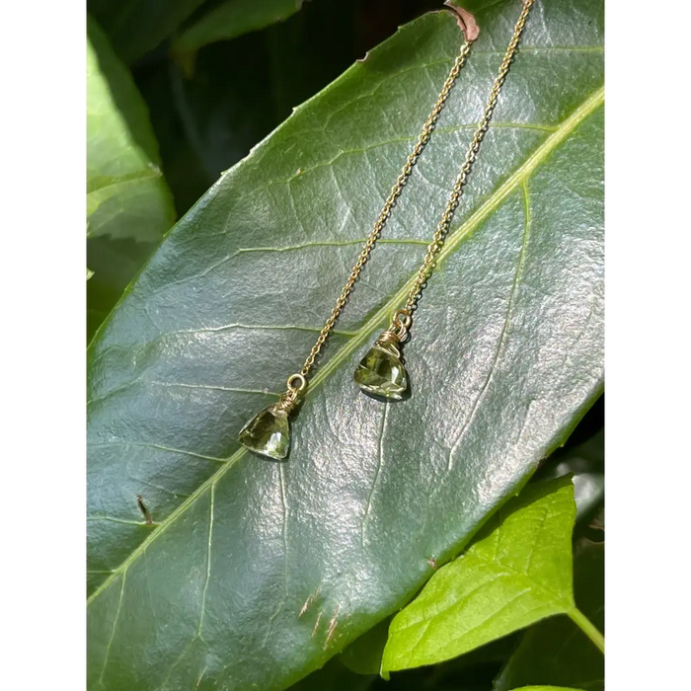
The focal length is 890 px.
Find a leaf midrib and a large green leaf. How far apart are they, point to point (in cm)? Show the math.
Leaf midrib: at (397, 298), depth ≈ 11.3 cm
Large green leaf: at (493, 583), depth ≈ 10.0 cm
Difference in the image plane ≈ 3.4 cm
Depth difference = 11.3 - 10.0 = 1.3 cm
Distance = sqrt(difference in the image plane^2 + depth difference^2) = sqrt(3.4^2 + 1.3^2) = 3.6 cm
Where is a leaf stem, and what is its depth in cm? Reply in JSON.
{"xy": [588, 629], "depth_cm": 10.1}
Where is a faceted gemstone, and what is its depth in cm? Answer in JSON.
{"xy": [382, 373], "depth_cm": 11.0}
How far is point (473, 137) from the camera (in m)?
0.112
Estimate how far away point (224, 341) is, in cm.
11.5
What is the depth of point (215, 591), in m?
0.111
